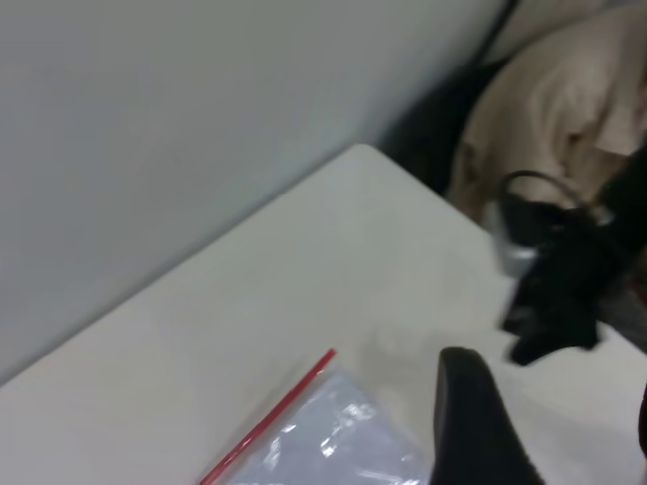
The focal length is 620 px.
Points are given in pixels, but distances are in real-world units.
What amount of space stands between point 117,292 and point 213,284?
0.375ft

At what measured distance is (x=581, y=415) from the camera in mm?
810

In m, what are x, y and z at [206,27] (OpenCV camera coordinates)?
(-0.098, -0.177, 0.496)

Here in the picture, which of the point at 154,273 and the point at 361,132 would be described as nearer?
the point at 154,273

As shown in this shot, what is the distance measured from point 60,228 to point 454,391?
495 millimetres

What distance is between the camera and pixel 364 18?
711 mm

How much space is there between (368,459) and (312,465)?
2.56 inches

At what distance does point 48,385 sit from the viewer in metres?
0.64

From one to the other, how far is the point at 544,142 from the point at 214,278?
2.098ft

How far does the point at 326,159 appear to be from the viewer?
37.36 inches

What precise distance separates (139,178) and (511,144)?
764 mm

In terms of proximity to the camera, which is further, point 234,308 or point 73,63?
point 234,308

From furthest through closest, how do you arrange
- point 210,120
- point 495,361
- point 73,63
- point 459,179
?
1. point 459,179
2. point 495,361
3. point 210,120
4. point 73,63

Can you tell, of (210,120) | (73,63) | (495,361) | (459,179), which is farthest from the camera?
(459,179)

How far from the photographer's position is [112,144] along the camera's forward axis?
19.91 inches

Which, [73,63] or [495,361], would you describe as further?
[495,361]

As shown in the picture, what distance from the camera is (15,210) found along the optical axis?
0.47 meters

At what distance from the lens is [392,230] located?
917 millimetres

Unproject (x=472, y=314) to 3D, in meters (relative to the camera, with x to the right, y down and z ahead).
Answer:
(0.198, 0.091, 0.866)

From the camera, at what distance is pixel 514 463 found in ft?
0.28

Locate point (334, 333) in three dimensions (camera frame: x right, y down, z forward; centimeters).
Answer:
(0.5, 10.5, 77.2)

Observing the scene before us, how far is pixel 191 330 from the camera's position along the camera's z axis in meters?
0.71

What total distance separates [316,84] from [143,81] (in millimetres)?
289
